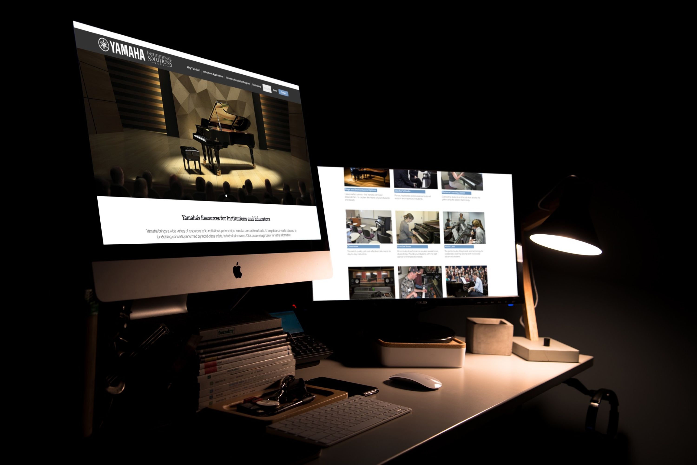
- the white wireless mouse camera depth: 107.2cm
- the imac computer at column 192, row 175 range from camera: 99.5cm
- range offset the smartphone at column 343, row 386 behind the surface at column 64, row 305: 24.0cm
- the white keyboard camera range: 84.9cm
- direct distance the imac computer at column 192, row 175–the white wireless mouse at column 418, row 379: 59.2cm
